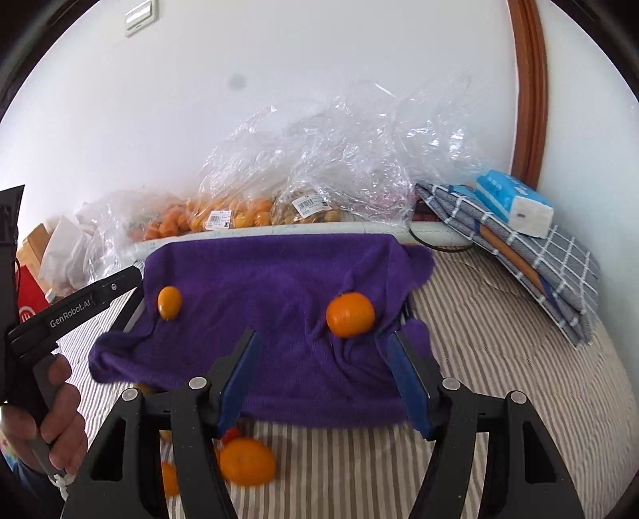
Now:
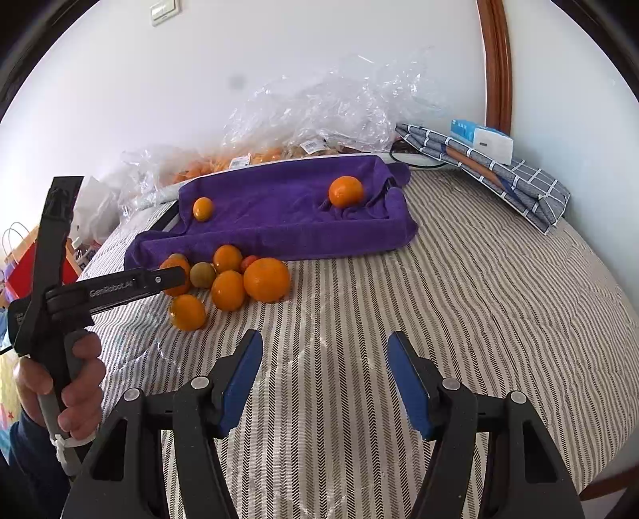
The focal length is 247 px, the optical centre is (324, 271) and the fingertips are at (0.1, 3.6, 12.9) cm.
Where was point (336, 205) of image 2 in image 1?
[336, 333]
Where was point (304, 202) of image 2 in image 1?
[294, 313]
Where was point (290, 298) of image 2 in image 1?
[278, 479]
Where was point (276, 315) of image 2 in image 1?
[261, 499]
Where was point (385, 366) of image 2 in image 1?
out of view
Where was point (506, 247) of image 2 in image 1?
[534, 385]
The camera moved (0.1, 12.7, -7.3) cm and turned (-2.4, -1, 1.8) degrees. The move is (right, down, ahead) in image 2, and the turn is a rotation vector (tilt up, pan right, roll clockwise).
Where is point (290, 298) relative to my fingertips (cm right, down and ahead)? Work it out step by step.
Same point in image 1: (278, 479)
Lens distortion: too large to triangulate
Depth ≈ 21.2 cm
Right of the camera = (x - centre x) · depth / focal length = (290 - 324) · 21.2 / 247 = -2.9 cm
Down from the camera = (y - centre y) · depth / focal length = (298 - 271) · 21.2 / 247 = 2.3 cm
From the fingertips = (right, down, depth) - fingertips = (-2.9, 2.3, 21.2) - (0.1, 3.6, 12.9) = (-3.0, -1.3, 8.3) cm
Between the fingers? no
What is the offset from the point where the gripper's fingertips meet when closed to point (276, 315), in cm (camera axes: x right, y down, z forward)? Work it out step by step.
Same point in image 1: (261, 499)
Lens distortion: too large to triangulate
Depth ≈ 20.0 cm
Right of the camera = (x - centre x) · depth / focal length = (276 - 324) · 20.0 / 247 = -3.9 cm
Down from the camera = (y - centre y) · depth / focal length = (315 - 271) · 20.0 / 247 = 3.6 cm
From the fingertips = (right, down, depth) - fingertips = (-3.9, 3.6, 20.0) - (0.1, 3.6, 12.9) = (-4.0, 0.0, 7.1) cm
Between the fingers? no
